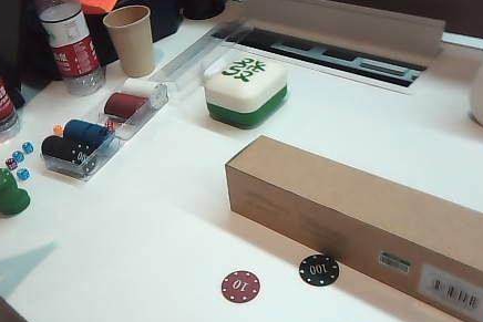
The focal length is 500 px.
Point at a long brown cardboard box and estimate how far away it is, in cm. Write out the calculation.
Pixel: (380, 227)
Endpoints: (362, 272), (394, 182)
Apparent span = √((394 - 362)² + (272 - 182)²) = 96 px
Physical span ≈ 9.1 cm
Depth = focal length · physical span / apparent span = 500 · 9.1 / 96 = 47.4 cm
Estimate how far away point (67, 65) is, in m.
0.79
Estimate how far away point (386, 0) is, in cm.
78.0
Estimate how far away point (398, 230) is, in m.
0.43
